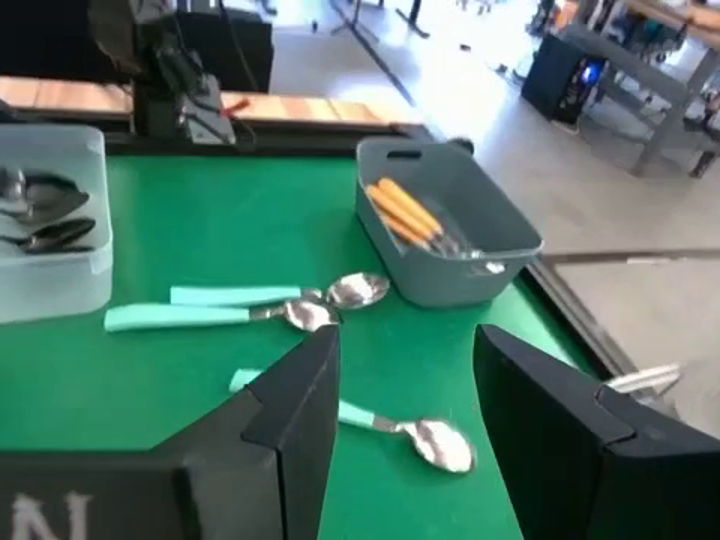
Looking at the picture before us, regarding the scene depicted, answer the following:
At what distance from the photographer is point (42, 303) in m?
0.365

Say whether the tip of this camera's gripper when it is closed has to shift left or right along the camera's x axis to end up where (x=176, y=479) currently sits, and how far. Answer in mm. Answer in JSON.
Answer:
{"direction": "left", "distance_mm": 26}

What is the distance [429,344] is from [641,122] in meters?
3.559

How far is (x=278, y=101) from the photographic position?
72.9 centimetres

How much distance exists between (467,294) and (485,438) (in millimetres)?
139

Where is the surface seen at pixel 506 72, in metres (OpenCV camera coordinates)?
(1.156, -1.556, 3.785)

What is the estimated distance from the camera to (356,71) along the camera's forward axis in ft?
10.569

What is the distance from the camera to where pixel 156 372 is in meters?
0.362

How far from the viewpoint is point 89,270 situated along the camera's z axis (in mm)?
358

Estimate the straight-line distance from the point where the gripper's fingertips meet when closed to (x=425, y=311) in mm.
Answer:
367

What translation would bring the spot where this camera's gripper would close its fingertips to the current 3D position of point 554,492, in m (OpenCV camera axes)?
(0.016, 0.016, -0.036)

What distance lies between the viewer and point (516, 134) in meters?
3.001

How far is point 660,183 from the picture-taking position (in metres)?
2.911

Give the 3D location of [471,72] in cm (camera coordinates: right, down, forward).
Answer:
(86.1, -151.6, 369.7)

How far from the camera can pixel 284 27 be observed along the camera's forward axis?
11.689ft

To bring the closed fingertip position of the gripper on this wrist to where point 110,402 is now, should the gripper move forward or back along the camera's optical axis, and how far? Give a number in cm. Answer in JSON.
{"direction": "forward", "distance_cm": 22.9}

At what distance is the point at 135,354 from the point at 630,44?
159.13 inches

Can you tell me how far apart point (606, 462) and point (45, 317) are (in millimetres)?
416

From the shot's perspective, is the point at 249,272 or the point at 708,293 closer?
the point at 249,272

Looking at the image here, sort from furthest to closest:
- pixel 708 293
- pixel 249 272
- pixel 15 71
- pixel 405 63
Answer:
pixel 405 63, pixel 708 293, pixel 15 71, pixel 249 272

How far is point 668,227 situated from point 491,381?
292.1 cm

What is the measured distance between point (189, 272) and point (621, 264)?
2174mm

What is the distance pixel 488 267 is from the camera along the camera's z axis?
0.442 meters

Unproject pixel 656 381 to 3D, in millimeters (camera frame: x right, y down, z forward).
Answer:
(201, 76, 323)

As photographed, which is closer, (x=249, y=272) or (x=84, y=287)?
(x=84, y=287)

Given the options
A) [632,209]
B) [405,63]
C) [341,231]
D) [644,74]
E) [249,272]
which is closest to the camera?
[249,272]

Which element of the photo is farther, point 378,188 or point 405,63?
point 405,63
